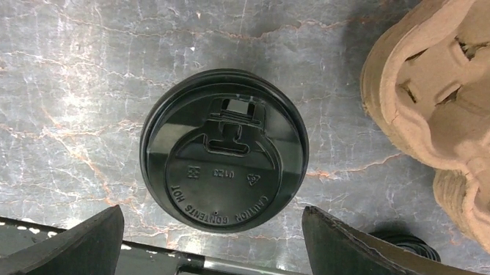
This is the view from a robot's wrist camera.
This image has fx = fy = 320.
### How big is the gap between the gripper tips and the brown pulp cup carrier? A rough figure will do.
about 208 millimeters

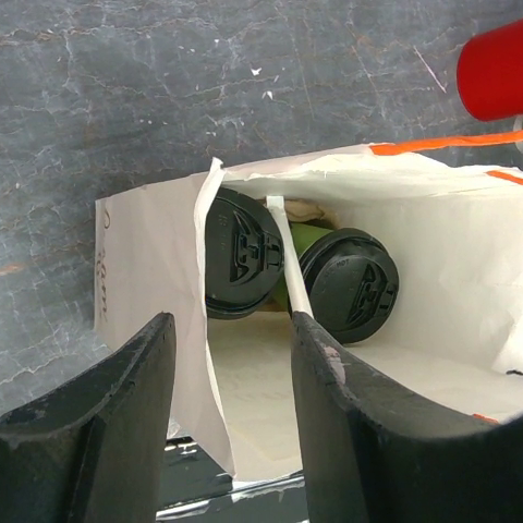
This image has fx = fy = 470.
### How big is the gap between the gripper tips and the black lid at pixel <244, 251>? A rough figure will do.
about 158 millimeters

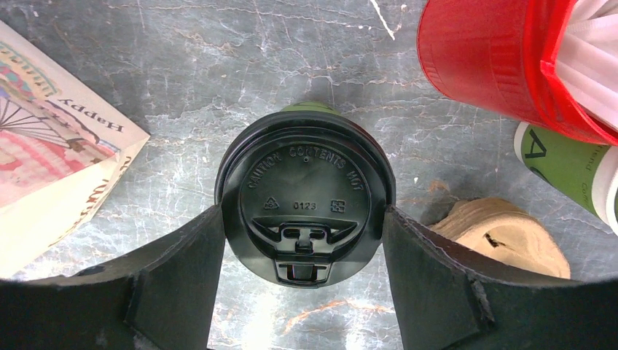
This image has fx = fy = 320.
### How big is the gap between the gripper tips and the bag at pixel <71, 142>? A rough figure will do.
about 160 millimeters

